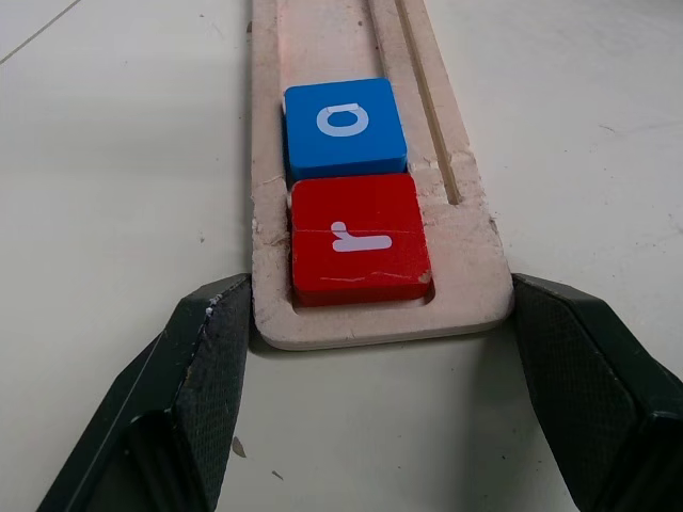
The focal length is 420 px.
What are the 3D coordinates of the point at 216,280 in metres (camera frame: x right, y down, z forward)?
(-0.032, 0.006, 0.107)

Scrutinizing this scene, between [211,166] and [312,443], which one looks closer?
[312,443]

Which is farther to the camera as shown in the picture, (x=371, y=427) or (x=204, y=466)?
(x=371, y=427)

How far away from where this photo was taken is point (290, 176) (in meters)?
0.111

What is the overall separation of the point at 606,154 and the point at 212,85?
0.414ft

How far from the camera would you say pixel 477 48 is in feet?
0.466

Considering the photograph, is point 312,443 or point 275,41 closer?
point 312,443

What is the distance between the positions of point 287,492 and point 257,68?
4.66 inches

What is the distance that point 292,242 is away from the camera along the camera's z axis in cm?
9.4

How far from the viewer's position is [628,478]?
0.201 feet

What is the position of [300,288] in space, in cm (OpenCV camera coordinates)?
(-0.9, 0.7, 8.8)

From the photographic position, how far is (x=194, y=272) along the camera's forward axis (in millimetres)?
108

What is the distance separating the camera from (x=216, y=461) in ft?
0.237

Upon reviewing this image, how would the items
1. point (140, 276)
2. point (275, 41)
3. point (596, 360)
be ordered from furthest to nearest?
point (275, 41)
point (140, 276)
point (596, 360)

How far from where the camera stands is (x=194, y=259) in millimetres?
110

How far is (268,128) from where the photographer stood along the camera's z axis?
0.119m

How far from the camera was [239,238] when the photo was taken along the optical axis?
0.113 metres

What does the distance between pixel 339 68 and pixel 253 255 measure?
7.4 centimetres

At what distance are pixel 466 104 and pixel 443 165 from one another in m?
0.032

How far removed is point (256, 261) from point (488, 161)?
0.232 feet

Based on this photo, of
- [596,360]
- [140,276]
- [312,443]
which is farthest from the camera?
[140,276]

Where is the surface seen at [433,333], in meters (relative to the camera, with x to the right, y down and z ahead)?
(0.020, 0.017, 0.092)

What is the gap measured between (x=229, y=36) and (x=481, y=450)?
6.24 inches
